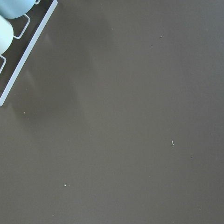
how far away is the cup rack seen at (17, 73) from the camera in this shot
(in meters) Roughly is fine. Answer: It's about 0.41 m away.
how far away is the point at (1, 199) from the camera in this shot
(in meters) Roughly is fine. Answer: It's about 0.41 m away.
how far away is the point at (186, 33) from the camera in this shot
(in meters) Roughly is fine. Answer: It's about 0.38 m away.
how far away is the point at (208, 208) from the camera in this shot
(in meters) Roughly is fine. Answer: It's about 0.37 m away.
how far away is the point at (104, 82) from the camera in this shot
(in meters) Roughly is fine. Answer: It's about 0.40 m away.
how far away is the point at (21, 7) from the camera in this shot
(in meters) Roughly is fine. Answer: It's about 0.32 m away.
